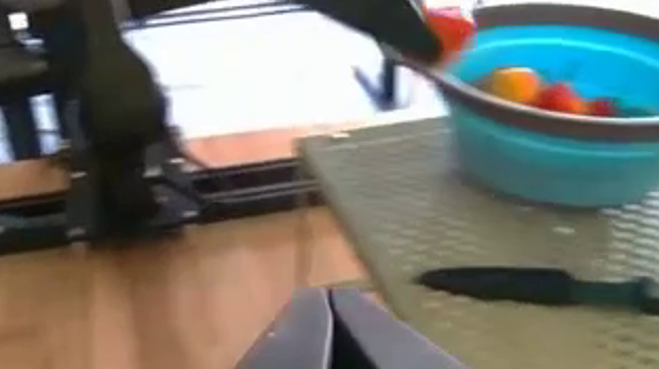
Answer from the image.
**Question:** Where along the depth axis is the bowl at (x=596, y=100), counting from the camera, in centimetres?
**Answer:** Looks like 51.1 cm.

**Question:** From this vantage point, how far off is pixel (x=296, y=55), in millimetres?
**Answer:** Roughly 3349 mm.

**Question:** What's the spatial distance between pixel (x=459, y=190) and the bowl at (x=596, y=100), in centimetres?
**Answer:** Around 14.0 cm, point to point.

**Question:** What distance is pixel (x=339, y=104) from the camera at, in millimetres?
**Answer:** 2881 mm.

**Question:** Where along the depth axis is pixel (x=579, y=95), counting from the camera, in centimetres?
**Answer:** The camera is 51.8 cm from pixel (x=579, y=95).

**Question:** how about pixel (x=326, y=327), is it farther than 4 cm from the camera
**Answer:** yes

